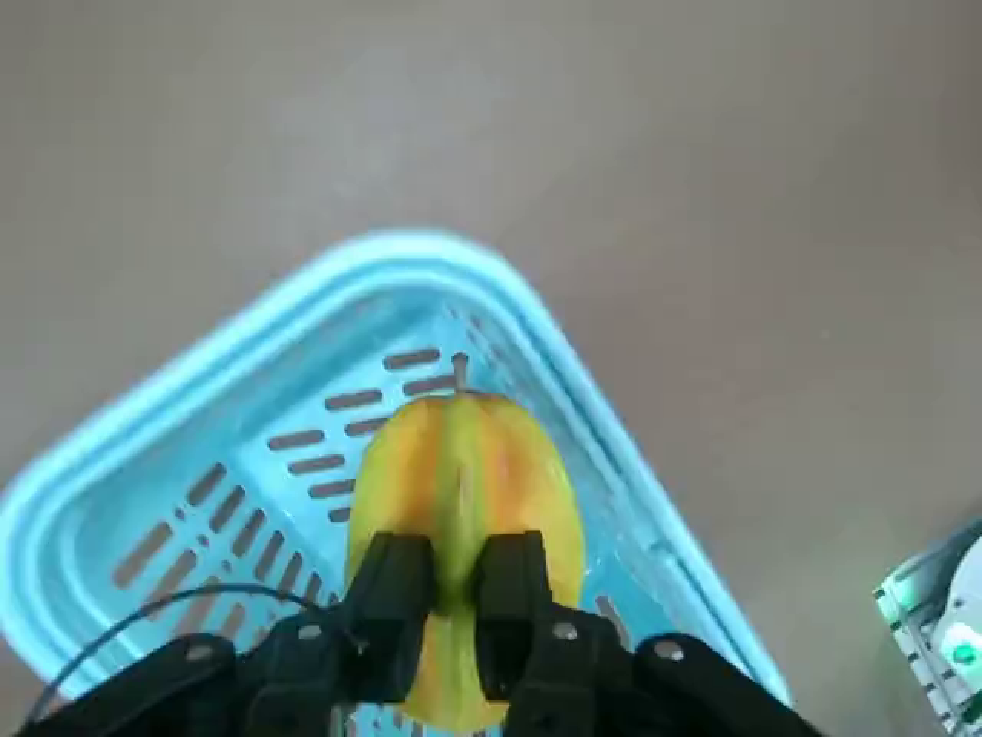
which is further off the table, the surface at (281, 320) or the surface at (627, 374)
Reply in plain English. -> It's the surface at (281, 320).
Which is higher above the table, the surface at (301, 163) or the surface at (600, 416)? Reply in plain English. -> The surface at (600, 416) is higher.
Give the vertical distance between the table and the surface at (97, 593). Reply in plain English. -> It's 16.0 cm up.
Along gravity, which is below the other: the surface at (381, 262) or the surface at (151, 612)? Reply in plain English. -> It's the surface at (151, 612).
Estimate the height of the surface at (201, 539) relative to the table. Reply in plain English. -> Its height is 9.0 cm.
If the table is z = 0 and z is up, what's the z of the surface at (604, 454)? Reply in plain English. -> It's 18.0 cm up.
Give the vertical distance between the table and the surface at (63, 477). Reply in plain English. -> It's 18.0 cm up.
